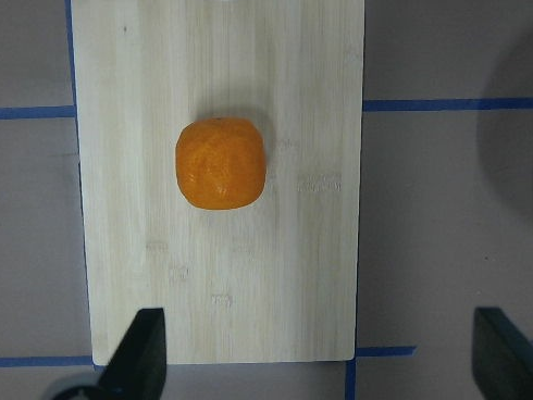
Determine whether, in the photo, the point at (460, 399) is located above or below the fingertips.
below
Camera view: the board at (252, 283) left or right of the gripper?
left
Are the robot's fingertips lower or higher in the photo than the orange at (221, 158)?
lower
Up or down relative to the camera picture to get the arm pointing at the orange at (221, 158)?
up
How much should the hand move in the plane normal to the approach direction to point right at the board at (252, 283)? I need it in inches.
1.4 to the left, 4.1 down
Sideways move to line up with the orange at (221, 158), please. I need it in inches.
2.1 to the left
